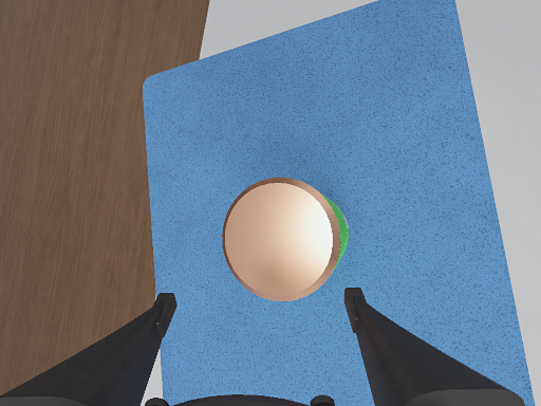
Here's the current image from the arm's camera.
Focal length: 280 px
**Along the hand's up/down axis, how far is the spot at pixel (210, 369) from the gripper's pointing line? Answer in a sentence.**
In the tool frame, the spot at pixel (210, 369)'s up/down displacement from the approach line is 19.7 cm down.

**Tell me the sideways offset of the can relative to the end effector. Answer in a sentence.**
Compared with the fingertips, the can sits off to the side by 1.2 cm to the right.

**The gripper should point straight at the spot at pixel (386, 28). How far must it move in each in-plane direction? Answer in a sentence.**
The alignment correction needed for the spot at pixel (386, 28) in the end effector's frame is 10.9 cm to the right and 11.8 cm up.

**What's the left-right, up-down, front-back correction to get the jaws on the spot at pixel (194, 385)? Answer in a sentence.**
The TCP reaches the spot at pixel (194, 385) after a tool-frame translation of 7.6 cm to the left, 21.6 cm down and 9.7 cm forward.

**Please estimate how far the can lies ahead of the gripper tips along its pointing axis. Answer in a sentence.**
Looking down the gripper's axis, the fingertips are behind the can by 5.2 cm.

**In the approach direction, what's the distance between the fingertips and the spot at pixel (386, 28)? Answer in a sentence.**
Along where the gripper points, the separation between its tips and the spot at pixel (386, 28) is 21.9 cm.

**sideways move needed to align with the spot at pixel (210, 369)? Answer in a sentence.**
The lateral move that lines the hand up with the spot at pixel (210, 369) is 5.9 cm to the left.

